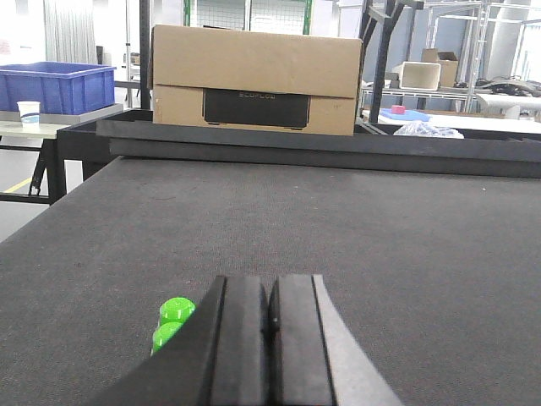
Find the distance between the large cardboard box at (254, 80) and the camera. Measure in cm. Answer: Roughly 91.2 cm.
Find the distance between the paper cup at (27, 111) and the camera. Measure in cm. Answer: Roughly 133.7 cm.
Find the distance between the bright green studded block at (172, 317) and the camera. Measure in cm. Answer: Roughly 31.8 cm.
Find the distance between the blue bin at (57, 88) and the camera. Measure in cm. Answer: Roughly 139.7 cm.
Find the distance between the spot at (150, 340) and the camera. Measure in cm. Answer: Roughly 35.6 cm.
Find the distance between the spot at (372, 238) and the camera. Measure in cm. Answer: Roughly 58.6 cm.
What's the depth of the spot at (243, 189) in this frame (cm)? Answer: 76.3 cm from the camera.
